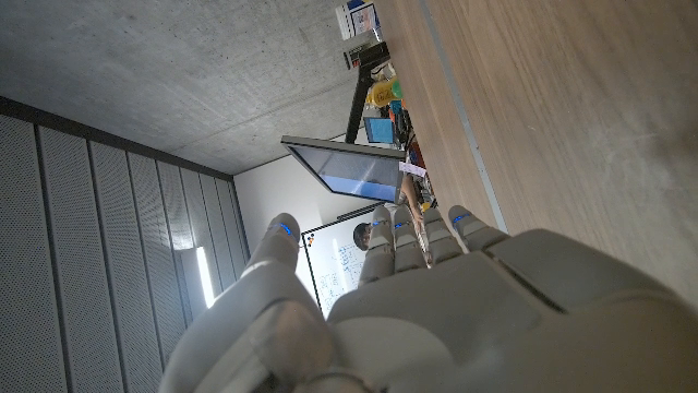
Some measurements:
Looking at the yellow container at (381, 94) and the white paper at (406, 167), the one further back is the yellow container.
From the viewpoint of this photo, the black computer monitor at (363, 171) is 33 inches away.
